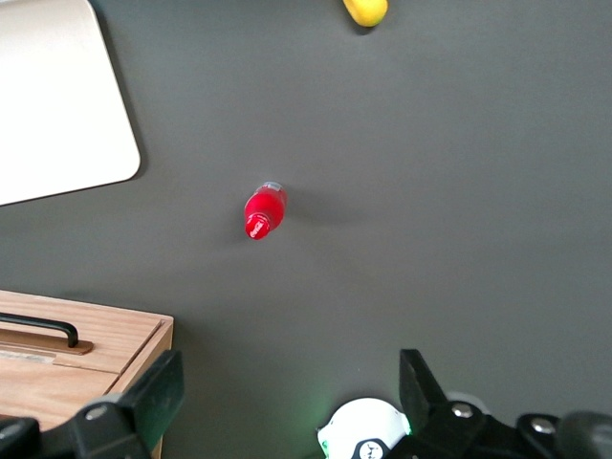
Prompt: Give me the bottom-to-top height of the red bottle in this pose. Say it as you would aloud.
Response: fifteen centimetres

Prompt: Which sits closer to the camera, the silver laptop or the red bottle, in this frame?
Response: the red bottle

